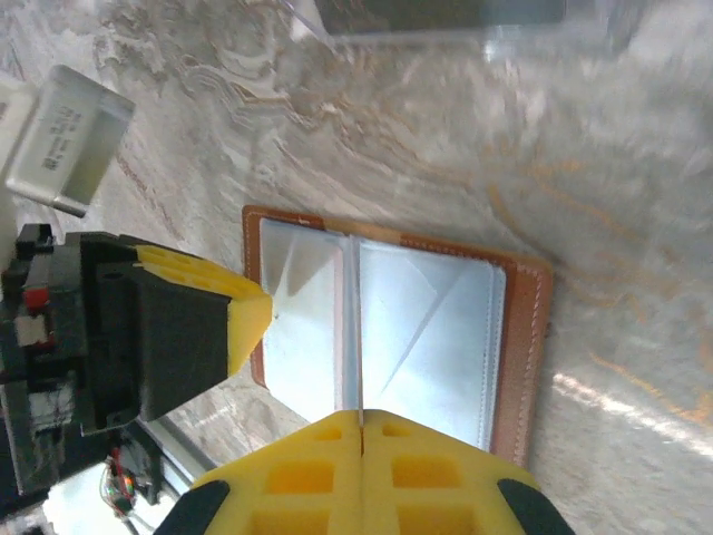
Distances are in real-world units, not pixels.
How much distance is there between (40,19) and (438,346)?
1.433 ft

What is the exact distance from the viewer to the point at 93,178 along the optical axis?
141mm

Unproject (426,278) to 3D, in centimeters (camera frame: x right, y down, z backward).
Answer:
(2.5, 0.4, -16.0)

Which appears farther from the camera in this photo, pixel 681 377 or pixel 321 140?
pixel 321 140

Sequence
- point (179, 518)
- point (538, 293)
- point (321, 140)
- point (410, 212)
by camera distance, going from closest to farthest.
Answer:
point (179, 518) < point (538, 293) < point (410, 212) < point (321, 140)

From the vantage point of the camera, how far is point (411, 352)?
16.9 centimetres

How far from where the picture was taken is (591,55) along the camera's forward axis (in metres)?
0.119

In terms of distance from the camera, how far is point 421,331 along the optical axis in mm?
164

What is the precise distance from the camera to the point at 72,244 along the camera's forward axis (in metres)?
0.169

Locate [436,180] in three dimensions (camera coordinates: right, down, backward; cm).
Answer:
(2.8, -3.2, -15.7)

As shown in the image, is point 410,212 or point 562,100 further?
point 410,212

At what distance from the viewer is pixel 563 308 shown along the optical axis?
0.138 meters

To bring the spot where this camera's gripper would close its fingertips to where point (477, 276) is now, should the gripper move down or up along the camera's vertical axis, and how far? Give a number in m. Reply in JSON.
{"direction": "up", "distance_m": 0.032}

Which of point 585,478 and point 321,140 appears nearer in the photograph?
point 585,478

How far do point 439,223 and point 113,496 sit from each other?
0.475m

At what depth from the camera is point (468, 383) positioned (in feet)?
0.511

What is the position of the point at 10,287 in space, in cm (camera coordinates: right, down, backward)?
(-11.1, 0.6, -13.8)

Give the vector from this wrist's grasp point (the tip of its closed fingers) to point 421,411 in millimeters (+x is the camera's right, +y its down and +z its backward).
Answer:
(24, 21, -77)

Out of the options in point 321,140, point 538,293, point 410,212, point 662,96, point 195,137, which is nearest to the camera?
point 662,96

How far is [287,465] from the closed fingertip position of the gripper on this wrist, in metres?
0.026

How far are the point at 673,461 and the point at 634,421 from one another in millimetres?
14

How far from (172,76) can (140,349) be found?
0.174m

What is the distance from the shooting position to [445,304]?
156mm

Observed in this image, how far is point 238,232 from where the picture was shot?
0.797 feet

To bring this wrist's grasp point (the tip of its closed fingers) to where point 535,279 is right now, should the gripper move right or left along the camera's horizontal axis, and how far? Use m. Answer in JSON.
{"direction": "right", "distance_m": 0.054}

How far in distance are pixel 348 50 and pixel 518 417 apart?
0.152 meters

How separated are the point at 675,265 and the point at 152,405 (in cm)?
18.2
